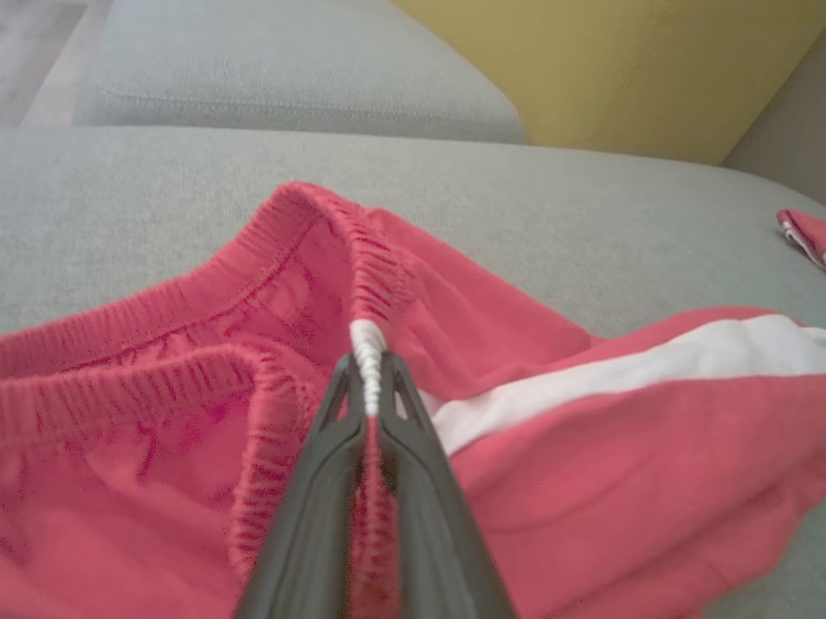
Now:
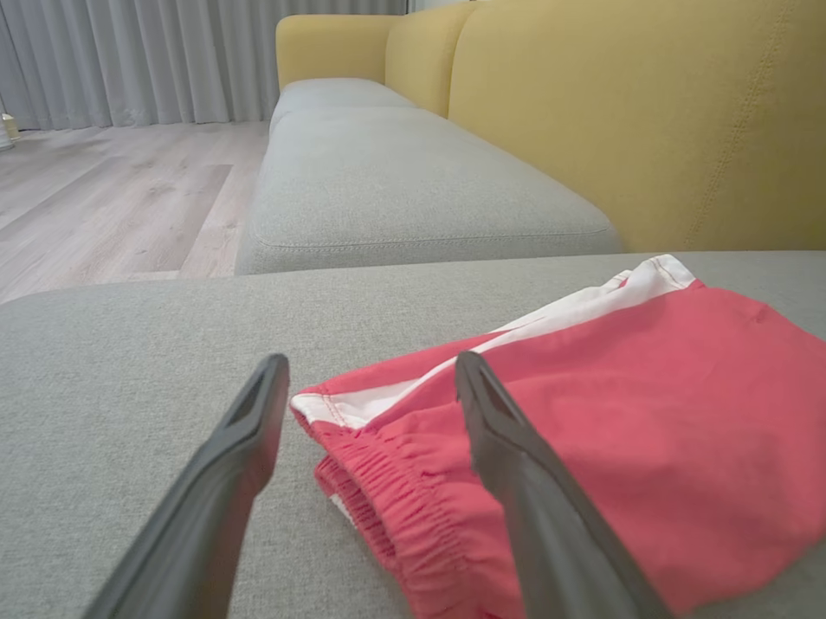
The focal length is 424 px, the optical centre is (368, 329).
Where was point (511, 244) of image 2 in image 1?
[415, 125]
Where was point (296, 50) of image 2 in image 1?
out of view
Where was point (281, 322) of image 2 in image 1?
[106, 185]
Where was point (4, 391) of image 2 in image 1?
out of view
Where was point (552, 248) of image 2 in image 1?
[459, 136]
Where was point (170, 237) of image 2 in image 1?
[0, 91]
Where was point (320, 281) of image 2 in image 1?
[172, 139]
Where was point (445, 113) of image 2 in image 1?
out of view
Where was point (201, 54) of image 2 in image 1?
out of view
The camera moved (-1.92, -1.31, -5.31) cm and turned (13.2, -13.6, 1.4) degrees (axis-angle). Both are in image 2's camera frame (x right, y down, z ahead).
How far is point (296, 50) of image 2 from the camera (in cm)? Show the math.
Match in image 1: out of view, so can't triangulate
Depth by eye ≈ 239.6 cm
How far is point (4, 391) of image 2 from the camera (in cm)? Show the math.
Match in image 1: out of view, so can't triangulate
Depth by eye ≈ 25.9 cm
